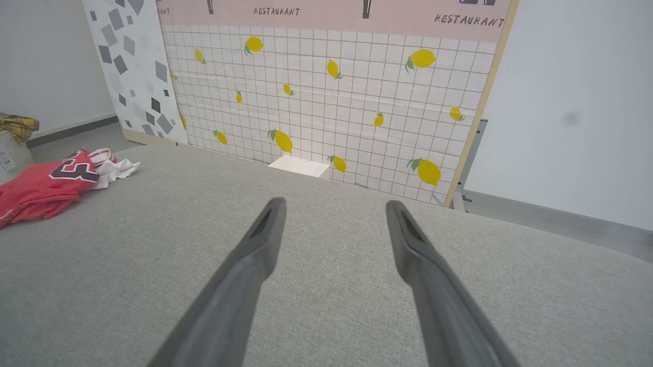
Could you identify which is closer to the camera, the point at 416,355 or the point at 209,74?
the point at 416,355

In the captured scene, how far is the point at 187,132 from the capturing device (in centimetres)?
124.2

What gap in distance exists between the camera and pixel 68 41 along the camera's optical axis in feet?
4.461

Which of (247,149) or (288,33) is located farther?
(247,149)

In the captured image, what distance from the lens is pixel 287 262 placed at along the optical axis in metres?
0.288

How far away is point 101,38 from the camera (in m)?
1.156

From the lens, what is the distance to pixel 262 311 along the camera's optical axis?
238 mm

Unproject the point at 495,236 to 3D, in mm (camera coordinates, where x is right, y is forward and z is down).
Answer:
(242, 360, 77)

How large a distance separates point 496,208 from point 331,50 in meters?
0.893

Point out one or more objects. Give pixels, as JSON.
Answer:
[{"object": "garment", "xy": [43, 185]}]

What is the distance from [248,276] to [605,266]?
0.476m

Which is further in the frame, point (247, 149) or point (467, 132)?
point (247, 149)

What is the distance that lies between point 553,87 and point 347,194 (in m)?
0.844

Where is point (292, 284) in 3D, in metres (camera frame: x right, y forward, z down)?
(-0.037, 0.264, 0.106)

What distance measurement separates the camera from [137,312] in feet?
0.760

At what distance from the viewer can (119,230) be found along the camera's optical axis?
12.58 inches

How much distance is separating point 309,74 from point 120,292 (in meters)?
0.816

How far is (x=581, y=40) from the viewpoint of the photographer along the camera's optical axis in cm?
70.8
